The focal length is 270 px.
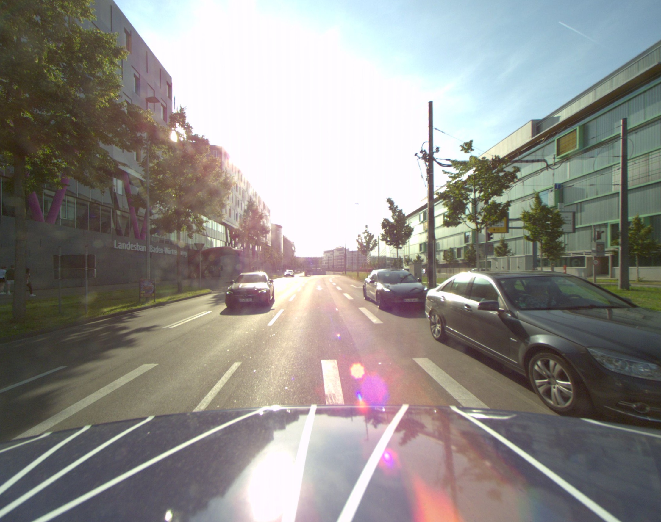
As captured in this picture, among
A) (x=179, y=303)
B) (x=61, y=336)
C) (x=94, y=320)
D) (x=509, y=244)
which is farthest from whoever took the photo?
(x=509, y=244)

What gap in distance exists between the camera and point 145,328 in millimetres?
7913

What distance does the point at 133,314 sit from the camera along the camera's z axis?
1029 cm

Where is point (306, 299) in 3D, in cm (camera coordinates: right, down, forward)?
(-134, 206, 1427)

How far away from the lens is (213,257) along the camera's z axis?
1929 inches

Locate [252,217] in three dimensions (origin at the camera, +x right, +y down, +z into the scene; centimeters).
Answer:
(-1101, -606, 3747)

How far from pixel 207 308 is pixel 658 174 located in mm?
47706

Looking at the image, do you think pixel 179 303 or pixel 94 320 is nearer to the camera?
pixel 94 320

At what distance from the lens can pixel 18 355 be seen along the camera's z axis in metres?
5.41

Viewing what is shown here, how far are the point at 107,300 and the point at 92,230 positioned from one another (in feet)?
51.5

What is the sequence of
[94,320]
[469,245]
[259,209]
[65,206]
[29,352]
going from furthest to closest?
[469,245] → [259,209] → [65,206] → [94,320] → [29,352]

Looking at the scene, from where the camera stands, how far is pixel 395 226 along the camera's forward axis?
800 inches

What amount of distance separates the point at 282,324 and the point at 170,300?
9.26 metres

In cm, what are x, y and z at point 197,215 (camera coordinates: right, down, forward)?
(-982, -329, 1935)

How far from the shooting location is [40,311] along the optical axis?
10.4 metres

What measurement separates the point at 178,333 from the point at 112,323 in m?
3.71

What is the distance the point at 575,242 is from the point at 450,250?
27108 mm

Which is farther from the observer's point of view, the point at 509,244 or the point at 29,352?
the point at 509,244

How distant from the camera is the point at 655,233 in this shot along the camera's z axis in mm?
32688

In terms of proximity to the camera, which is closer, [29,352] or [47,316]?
[29,352]

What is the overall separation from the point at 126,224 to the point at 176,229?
1764 centimetres

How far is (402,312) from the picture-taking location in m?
9.85

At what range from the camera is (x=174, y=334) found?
718cm
